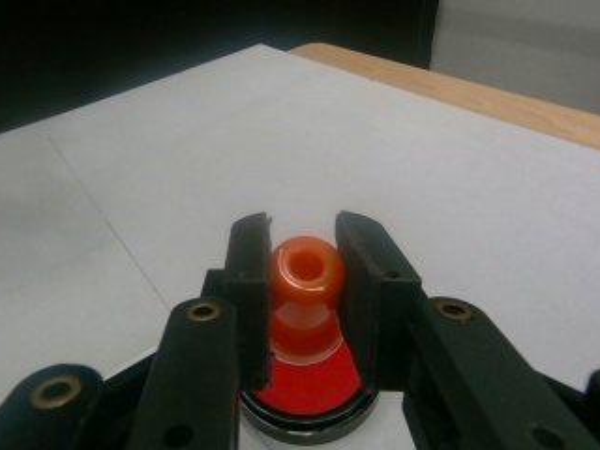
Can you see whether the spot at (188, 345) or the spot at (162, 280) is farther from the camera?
The spot at (162, 280)
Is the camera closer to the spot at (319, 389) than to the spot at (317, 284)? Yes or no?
No
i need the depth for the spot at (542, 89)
Approx. 148.0 centimeters
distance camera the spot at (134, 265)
Approx. 24.3 centimeters
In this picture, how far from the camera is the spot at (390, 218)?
Approx. 26.3 centimeters
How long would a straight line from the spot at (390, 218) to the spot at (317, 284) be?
Approx. 18.1 centimeters
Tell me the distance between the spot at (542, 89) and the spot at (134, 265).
Approx. 163.3 centimeters
